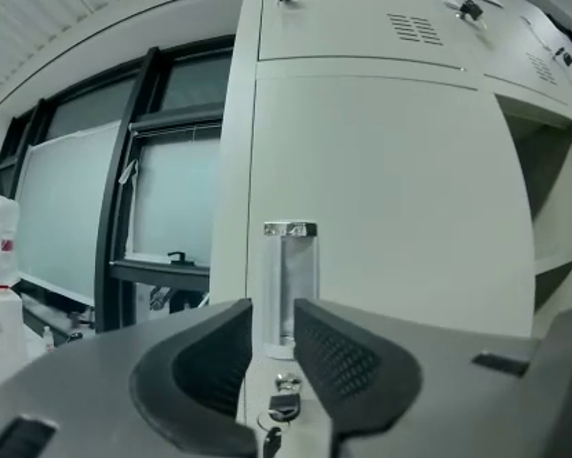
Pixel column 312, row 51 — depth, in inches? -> 7.1 inches
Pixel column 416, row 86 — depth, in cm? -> 16.9 centimeters
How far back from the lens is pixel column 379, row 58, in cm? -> 17.5 centimeters
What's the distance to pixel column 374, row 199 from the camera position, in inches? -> 6.4 inches
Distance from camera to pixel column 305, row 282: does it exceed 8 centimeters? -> yes
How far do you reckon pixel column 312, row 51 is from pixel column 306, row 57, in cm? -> 1.2 centimeters
